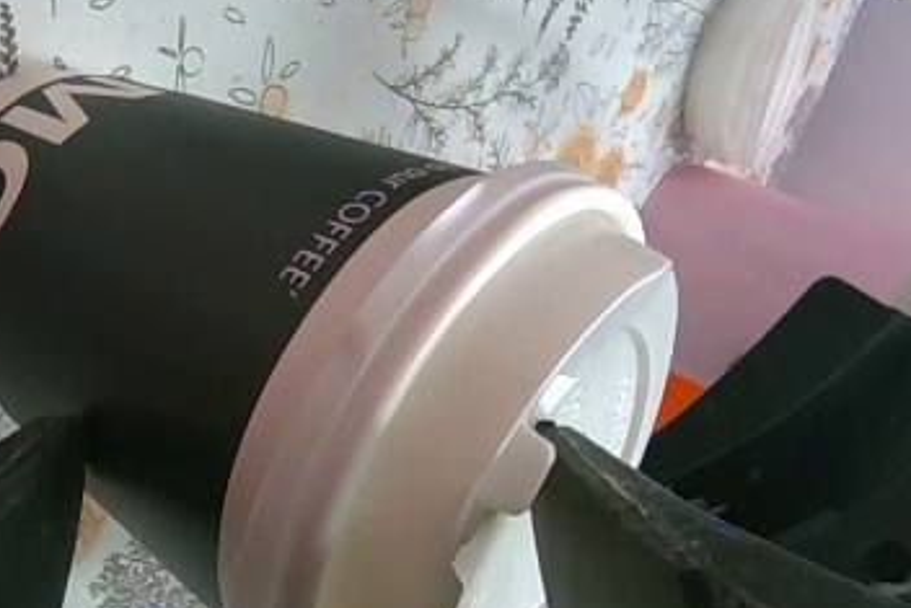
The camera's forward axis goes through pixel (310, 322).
Q: Could you work out the 3D offset from the gripper's fingertips to the cup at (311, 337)? Three numbers please, in millimeters, along the camera axes: x right, y down, z forward.
A: 1, -16, -29
Q: In millimeters, how far is the white lid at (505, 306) from the fingertips along x, y and z, given camera axes x right, y down, z forward? Positive values mean it lies in that axis's positive direction from the fingertips.
A: 24, -20, -30
